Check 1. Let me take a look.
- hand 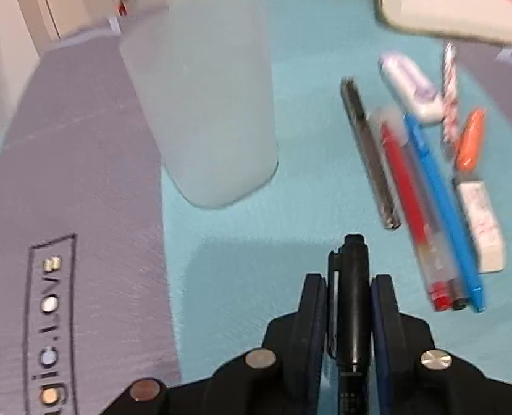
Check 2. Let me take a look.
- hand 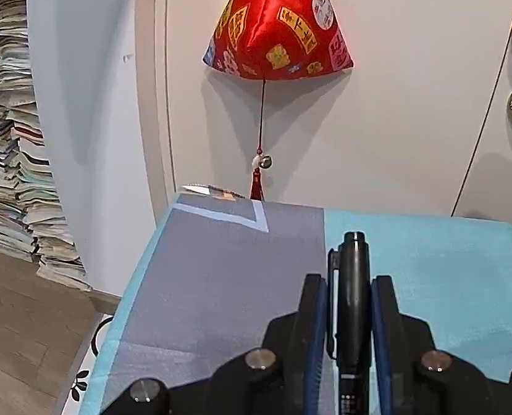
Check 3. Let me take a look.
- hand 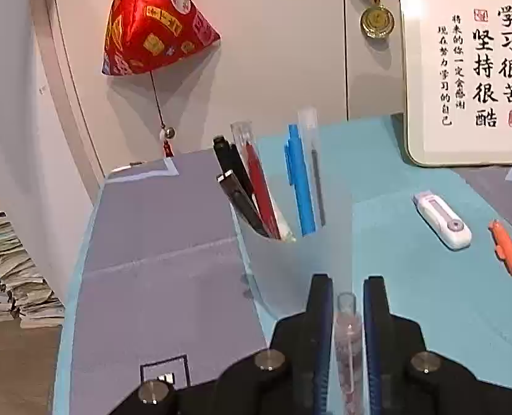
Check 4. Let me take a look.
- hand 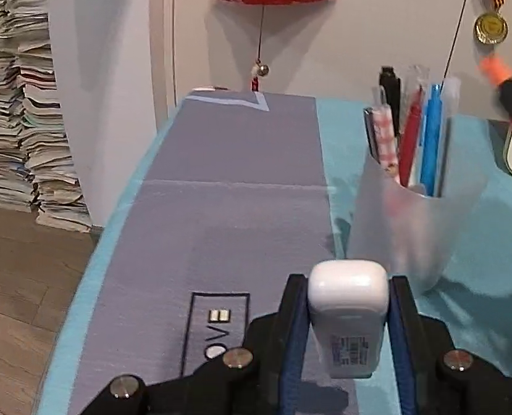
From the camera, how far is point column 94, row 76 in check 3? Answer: approximately 633 mm
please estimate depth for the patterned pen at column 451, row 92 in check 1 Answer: approximately 246 mm
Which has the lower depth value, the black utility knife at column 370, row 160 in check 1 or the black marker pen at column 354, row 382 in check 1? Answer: the black marker pen
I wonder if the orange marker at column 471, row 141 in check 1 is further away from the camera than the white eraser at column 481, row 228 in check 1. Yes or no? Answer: yes
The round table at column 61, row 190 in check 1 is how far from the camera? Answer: approximately 250 mm
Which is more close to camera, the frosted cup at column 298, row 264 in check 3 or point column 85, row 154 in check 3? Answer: the frosted cup at column 298, row 264 in check 3
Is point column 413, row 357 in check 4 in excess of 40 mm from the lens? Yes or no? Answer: yes
